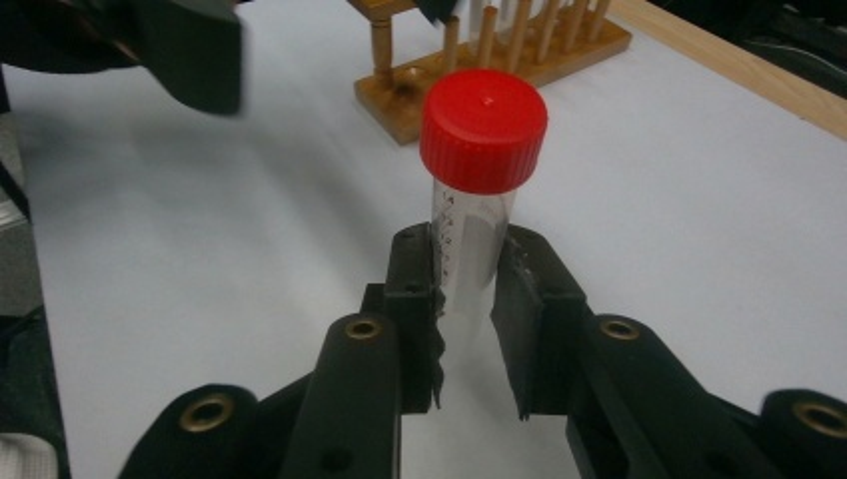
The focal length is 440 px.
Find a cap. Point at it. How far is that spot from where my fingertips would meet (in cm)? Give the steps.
Where the fingertips would meet: at (456, 272), depth ≈ 11.2 cm
Cap: at (484, 126), depth ≈ 5.9 cm
Forward = object depth - fingertip depth = 5.9 - 11.2 = -5.3 cm
Right of the fingertips ≈ 0.0 cm
Down from the fingertips ≈ -2.4 cm
Straight-line distance = √(forward² + right² + down²) = √((-5.3)² + 0.0² + (-2.4)²) = 5.8 cm
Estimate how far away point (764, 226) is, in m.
0.269
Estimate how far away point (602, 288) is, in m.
0.239
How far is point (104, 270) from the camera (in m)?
0.239
